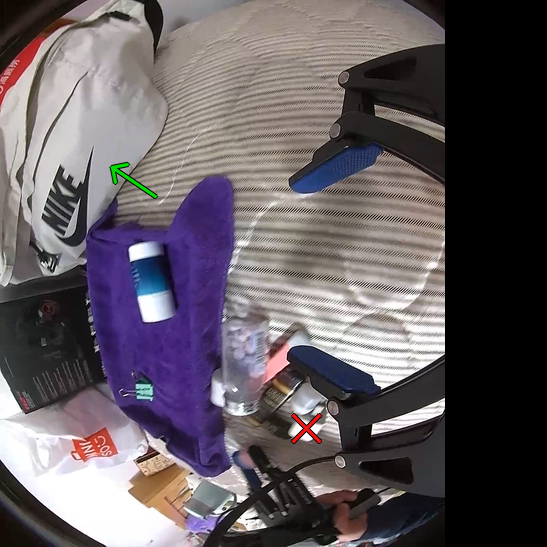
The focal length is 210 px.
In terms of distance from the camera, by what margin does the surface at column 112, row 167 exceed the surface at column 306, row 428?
4.8 cm
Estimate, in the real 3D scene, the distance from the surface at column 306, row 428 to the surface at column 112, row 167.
32.4 cm
